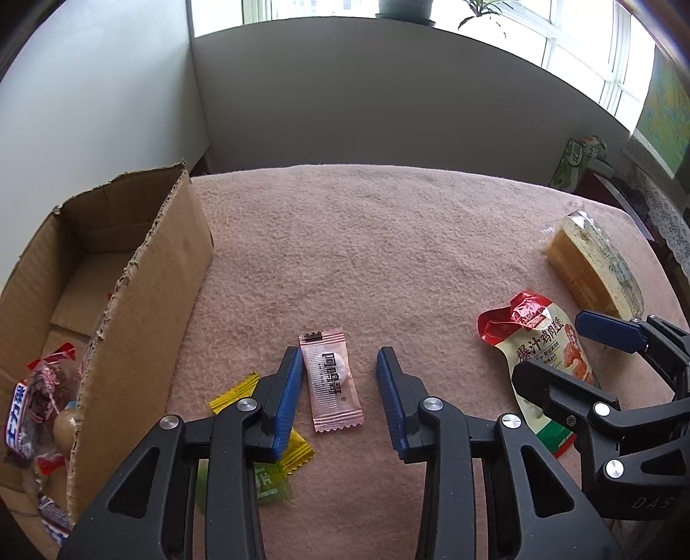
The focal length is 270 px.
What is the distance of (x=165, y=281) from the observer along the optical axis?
10.2cm

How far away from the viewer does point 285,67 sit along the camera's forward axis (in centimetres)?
43.5

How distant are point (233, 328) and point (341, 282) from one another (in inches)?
2.56

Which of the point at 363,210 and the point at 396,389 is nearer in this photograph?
the point at 396,389

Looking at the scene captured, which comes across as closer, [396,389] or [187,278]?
[396,389]

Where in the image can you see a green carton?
(578, 163)

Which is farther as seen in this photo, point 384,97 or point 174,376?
point 384,97

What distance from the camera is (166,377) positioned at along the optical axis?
0.104m

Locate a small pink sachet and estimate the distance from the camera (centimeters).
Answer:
[329, 381], 11.7 centimeters

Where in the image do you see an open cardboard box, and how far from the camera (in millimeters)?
[142,275], 83 millimeters

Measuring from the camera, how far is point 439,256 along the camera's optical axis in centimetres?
16.4

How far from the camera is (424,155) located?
0.636m

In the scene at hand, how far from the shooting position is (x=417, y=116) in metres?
0.546

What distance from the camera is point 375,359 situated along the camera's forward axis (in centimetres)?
12.4

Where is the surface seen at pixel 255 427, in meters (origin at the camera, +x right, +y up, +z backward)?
(-0.027, -0.044, -0.072)

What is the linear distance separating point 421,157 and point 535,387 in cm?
69.8

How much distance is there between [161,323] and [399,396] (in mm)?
105

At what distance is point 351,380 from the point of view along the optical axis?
0.117 metres

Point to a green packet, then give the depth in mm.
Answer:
[271,482], 82 mm

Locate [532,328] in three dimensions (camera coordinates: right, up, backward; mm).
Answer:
(106, -23, -118)

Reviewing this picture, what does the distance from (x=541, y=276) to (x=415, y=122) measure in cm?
57.3
